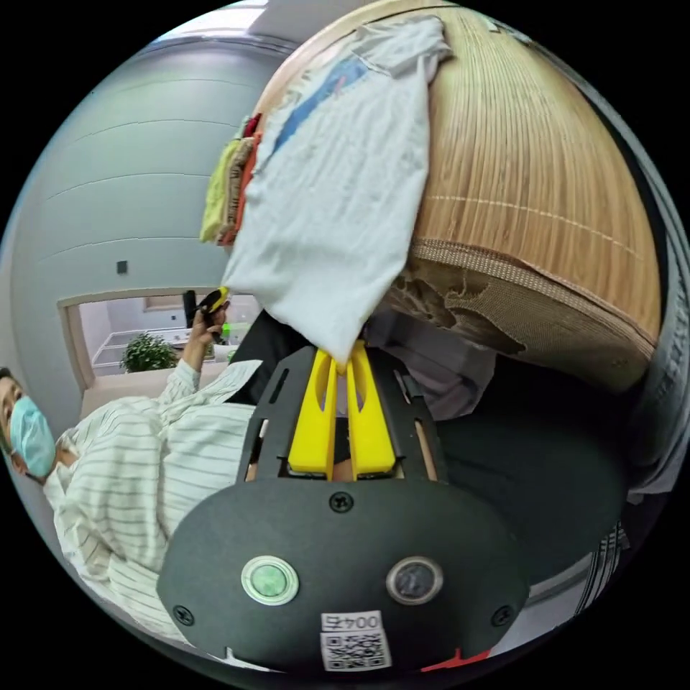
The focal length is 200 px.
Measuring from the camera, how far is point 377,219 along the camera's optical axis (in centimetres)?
14.1

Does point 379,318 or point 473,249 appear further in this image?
point 379,318

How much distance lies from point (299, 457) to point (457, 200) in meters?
0.163

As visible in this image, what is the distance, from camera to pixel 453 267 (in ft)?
0.391

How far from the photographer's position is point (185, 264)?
49.95 inches

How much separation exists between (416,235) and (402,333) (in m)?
0.630

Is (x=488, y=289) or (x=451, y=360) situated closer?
(x=488, y=289)

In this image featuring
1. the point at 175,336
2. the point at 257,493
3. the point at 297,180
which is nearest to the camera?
the point at 257,493

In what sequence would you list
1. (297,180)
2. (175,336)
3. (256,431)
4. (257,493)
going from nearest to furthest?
(257,493) → (256,431) → (297,180) → (175,336)

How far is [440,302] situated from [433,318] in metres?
0.038

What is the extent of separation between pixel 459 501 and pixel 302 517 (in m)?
0.044

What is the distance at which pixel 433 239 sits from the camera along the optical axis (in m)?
0.116

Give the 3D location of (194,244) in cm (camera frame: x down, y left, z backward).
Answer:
(-87.7, 127.2, -124.7)

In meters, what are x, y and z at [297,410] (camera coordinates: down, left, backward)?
(0.024, 0.019, -0.076)

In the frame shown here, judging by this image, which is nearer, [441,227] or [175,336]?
[441,227]

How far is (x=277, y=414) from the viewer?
7.4cm

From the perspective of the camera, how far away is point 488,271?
0.306 feet

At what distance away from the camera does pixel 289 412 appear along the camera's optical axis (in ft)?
0.244

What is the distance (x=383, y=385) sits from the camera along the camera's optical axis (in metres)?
0.087

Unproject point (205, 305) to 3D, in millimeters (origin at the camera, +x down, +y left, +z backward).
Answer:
(-107, 347, -413)

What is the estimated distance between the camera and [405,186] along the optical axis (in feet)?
0.385

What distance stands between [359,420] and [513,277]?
4.32 inches
